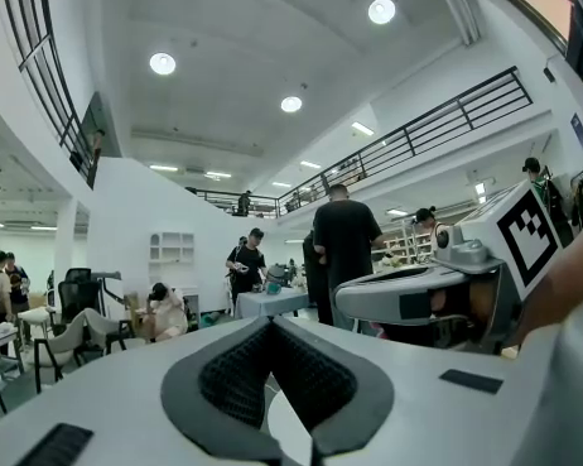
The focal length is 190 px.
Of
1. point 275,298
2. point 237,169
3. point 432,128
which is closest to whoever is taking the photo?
point 275,298

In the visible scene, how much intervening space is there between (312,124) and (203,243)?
5477 millimetres

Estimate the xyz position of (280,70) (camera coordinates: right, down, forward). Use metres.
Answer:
(-0.182, -4.391, 4.174)

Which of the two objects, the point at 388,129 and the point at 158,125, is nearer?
the point at 388,129

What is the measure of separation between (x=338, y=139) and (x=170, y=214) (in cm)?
654.4

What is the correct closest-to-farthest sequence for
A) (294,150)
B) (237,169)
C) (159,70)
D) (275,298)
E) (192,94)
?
(275,298), (159,70), (192,94), (294,150), (237,169)

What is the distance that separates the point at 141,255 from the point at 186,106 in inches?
185.11

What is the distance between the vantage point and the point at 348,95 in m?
4.928

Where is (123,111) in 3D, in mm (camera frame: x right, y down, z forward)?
(-4820, -3542, 3686)

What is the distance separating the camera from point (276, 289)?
7.849ft

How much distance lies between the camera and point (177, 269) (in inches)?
144.94

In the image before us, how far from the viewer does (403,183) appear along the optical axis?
3949mm

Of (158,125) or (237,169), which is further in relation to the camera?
(237,169)

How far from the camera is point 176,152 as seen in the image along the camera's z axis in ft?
22.295

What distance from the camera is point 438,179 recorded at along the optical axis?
3.704 m

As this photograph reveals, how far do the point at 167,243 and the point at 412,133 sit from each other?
6093 mm

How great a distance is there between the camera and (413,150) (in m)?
3.804

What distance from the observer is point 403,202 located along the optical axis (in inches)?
211.34

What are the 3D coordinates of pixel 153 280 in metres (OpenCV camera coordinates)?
(-2.827, 1.034, 3.308)

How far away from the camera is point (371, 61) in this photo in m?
3.852

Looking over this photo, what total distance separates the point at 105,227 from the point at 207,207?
95.39 inches

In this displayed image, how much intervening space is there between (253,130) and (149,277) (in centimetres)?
597.3

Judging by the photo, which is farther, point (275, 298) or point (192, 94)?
point (192, 94)
